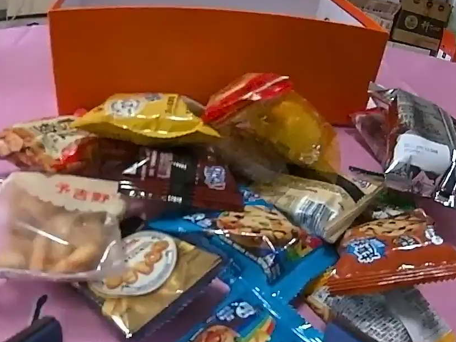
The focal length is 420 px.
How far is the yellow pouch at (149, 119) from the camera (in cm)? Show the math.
Physical size ~ 7.6 cm
Opposite edges: (78, 119), (200, 119)
Apparent size = 200 - 78 = 122 px
Distance = focal length * physical size / apparent size = 420 * 7.6 / 122 = 26.2 cm
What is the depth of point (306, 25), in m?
0.299
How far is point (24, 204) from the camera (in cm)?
21.1
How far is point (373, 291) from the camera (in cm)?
18.3
